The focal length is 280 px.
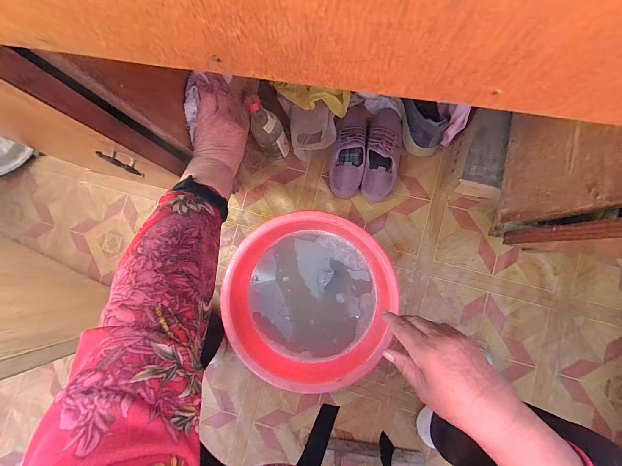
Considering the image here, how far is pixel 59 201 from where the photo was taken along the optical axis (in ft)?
2.56

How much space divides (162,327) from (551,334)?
2.760 feet

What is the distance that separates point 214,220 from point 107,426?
22.0cm

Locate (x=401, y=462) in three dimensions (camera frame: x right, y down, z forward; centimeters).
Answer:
(21.6, 54.6, 67.0)

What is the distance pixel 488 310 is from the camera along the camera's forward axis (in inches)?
27.12

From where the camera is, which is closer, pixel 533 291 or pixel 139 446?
pixel 139 446

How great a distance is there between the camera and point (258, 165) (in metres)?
0.77

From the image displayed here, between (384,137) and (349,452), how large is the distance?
74.4cm

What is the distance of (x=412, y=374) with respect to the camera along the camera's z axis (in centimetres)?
30.1

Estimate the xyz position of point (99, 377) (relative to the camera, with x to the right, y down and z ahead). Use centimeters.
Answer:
(-15.0, 10.3, 20.0)

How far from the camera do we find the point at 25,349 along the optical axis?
42.5 cm

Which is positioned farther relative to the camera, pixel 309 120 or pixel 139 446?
pixel 309 120

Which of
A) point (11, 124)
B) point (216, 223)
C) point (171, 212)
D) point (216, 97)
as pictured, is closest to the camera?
point (171, 212)

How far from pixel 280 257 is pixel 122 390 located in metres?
0.95

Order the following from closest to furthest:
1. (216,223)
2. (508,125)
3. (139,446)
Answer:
1. (139,446)
2. (216,223)
3. (508,125)

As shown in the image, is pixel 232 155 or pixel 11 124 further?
pixel 11 124

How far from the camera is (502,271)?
27.20 inches

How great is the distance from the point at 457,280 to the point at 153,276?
677mm

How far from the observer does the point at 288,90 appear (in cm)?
67.3

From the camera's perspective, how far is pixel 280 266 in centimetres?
113.7

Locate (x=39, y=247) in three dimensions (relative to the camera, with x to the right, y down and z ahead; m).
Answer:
(-0.759, 0.041, 0.788)

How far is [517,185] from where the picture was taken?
0.51m

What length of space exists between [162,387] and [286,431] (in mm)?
630
